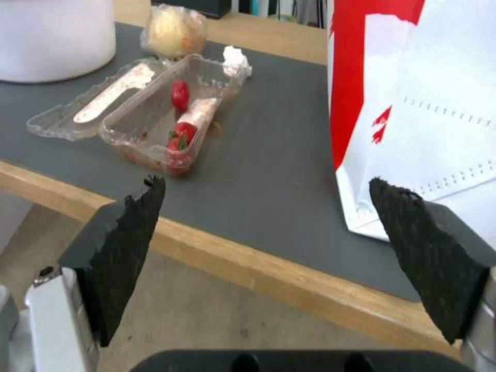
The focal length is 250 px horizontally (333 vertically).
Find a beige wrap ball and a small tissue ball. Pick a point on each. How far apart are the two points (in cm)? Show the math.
Beige wrap ball: pixel (173, 32), depth ≈ 42.5 cm
Small tissue ball: pixel (236, 59), depth ≈ 41.3 cm
Difference across the image ≈ 11.5 cm
Depth difference = 42.5 − 41.3 = 1.2 cm
Total distance = √(difference across the image² + depth difference²) = √(11.5² + 1.2²) = 11.6 cm
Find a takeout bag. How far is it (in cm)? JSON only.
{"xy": [413, 103], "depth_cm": 17.5}
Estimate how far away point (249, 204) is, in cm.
24.5
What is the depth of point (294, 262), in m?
0.21
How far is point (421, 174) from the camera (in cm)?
18.9
